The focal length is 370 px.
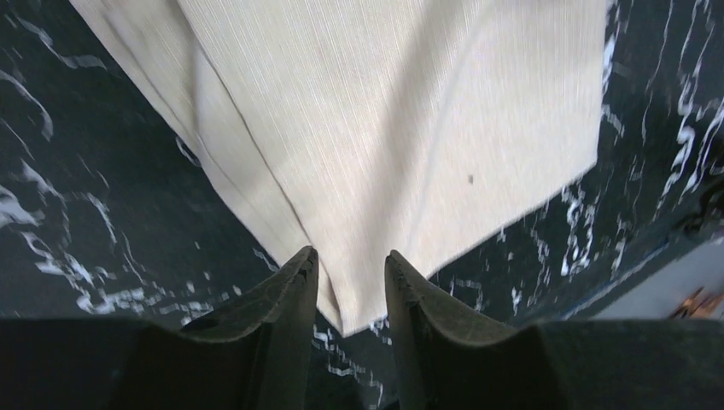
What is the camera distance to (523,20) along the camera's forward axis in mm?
211

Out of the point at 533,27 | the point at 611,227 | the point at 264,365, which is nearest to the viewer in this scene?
the point at 264,365

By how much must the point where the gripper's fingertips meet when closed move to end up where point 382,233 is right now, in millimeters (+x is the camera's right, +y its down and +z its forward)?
(21, -1, 97)

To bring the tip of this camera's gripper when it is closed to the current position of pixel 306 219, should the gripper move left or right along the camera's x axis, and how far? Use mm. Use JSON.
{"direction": "left", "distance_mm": 27}

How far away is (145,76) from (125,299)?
0.125m

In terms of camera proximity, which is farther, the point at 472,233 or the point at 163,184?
the point at 472,233

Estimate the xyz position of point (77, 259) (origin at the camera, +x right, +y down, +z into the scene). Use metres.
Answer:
(-0.141, 0.026, 0.185)

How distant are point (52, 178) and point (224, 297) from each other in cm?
11.3

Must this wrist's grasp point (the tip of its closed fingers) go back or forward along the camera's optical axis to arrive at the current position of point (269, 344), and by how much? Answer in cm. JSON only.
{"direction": "back", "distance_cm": 8.4}

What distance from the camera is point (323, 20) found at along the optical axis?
17.2 centimetres

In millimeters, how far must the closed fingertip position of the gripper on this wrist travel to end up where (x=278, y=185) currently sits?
75

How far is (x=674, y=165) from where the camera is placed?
37.4 cm

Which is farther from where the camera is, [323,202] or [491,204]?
[491,204]

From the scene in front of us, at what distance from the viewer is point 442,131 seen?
0.227m

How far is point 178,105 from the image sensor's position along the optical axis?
0.168 metres

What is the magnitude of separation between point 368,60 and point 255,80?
59mm

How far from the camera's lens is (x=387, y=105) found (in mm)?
205

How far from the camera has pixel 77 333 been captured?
33 mm

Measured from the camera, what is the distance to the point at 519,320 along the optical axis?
41.0 cm

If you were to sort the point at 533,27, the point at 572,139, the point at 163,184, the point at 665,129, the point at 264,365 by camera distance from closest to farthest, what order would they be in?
the point at 264,365
the point at 163,184
the point at 533,27
the point at 572,139
the point at 665,129

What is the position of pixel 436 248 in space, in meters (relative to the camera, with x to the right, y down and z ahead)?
(0.060, 0.029, 0.271)

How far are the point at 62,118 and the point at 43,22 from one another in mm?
36

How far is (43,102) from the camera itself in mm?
148

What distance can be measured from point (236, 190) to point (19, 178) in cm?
9.1

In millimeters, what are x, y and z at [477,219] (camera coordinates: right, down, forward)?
(89, 8, 270)

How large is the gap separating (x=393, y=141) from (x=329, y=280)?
0.104 metres
